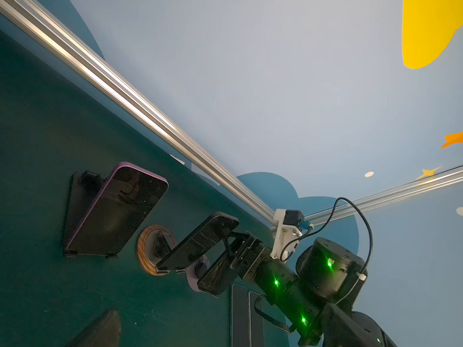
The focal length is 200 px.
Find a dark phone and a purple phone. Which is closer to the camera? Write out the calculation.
Dark phone: pixel (240, 336), depth ≈ 50.2 cm
Purple phone: pixel (132, 190), depth ≈ 24.6 cm
Compare the depths: 24.6 < 50.2
Closer to the camera: purple phone
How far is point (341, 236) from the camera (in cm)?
77.9
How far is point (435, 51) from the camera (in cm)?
35.1
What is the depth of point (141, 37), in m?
0.319
